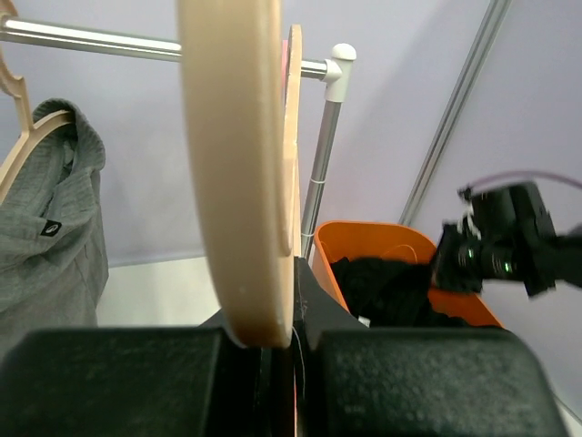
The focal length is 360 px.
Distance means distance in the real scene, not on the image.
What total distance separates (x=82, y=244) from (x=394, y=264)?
530mm

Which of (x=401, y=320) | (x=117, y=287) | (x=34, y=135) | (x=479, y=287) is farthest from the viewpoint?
(x=117, y=287)

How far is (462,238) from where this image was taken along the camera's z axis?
19.41 inches

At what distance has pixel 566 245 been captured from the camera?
1.189 feet

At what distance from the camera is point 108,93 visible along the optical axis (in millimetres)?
588

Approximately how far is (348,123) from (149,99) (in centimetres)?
43.6

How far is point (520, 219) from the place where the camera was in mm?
398

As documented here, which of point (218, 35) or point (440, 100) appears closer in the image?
point (218, 35)

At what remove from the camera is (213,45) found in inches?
1.70

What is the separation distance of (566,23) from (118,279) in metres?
1.034

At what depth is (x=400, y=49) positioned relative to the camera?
77.3cm

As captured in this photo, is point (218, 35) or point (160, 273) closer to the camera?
point (218, 35)

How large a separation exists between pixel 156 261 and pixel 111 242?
10.4 centimetres

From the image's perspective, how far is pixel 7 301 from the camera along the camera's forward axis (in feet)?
0.839

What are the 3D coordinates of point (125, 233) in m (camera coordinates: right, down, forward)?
(-0.354, 0.025, 0.746)

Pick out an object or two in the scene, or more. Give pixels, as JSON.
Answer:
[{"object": "wooden hanger", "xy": [237, 182]}]

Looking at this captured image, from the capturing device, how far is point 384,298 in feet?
2.116

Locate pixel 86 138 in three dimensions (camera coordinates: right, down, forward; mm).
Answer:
(-261, -105, 446)
